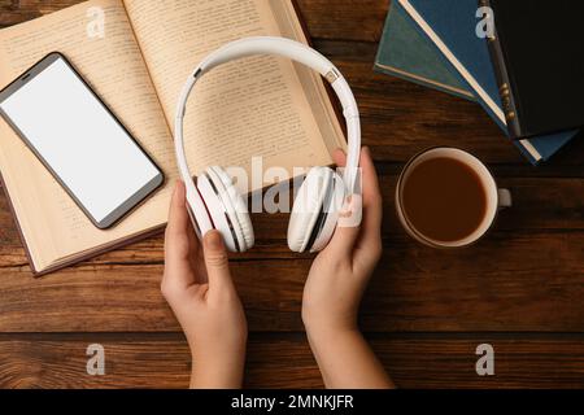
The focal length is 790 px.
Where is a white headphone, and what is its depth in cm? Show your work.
Location: (317, 184)
Endpoints: (247, 249), (283, 39)
Apparent size = sqrt((283 - 247)**2 + (249 - 39)**2) = 213 px
Real size ~ 18.4 cm
Distance from the camera = focal length * real size / apparent size = 790 * 18.4 / 213 = 68.2 cm
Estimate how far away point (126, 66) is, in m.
0.766
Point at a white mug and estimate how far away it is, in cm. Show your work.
Location: (487, 183)
Endpoints: (397, 187), (511, 202)
Apparent size = sqrt((511 - 397)**2 + (202 - 187)**2) = 115 px
Real size ~ 10.6 cm
Distance from the camera = focal length * real size / apparent size = 790 * 10.6 / 115 = 72.8 cm
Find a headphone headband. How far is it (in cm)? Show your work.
Location: (286, 52)
Endpoints: (177, 119), (348, 86)
Apparent size = sqrt((348 - 177)**2 + (119 - 86)**2) = 174 px
Real size ~ 15.2 cm
Distance from the camera = focal length * real size / apparent size = 790 * 15.2 / 174 = 69.0 cm
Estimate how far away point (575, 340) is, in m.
0.773
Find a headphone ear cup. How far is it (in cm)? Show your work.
Location: (309, 209)
Endpoints: (295, 250), (322, 167)
Apparent size = sqrt((322 - 295)**2 + (250 - 167)**2) = 87 px
Real size ~ 7.5 cm
Distance from the camera = focal length * real size / apparent size = 790 * 7.5 / 87 = 68.1 cm
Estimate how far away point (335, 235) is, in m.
0.706
